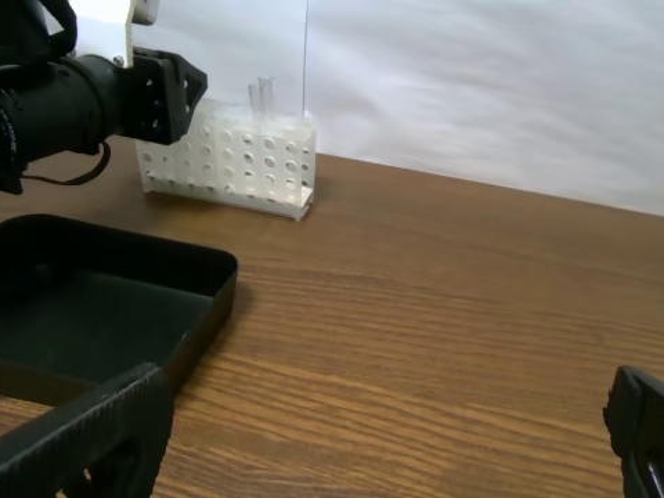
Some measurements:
Question: If I wanted my jaws lined up with the black rectangular plastic tray seen at (83, 299), how far would I slide sideways? A rough figure will do. Spell it out.
Answer: left by twenty-four centimetres

Question: Do we move right or left to line up with the white perforated plastic rack seen at (241, 163)?
Answer: left

Question: Depth to the black rectangular plastic tray seen at (83, 299), please. A rough figure will do. Spell it out.
Answer: thirty-five centimetres

